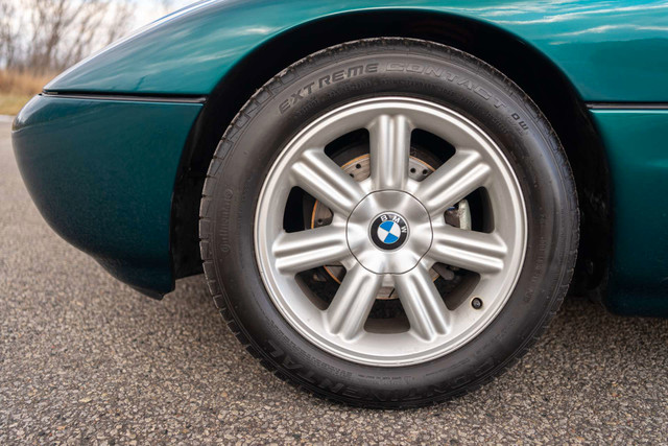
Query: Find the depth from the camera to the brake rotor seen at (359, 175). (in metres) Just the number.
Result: 1.27
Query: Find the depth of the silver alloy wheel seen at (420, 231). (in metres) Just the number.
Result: 1.21
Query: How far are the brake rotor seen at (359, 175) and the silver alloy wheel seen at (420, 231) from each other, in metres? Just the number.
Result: 0.15
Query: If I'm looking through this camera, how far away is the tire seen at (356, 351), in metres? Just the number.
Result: 1.20
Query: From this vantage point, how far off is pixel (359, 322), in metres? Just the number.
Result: 1.21
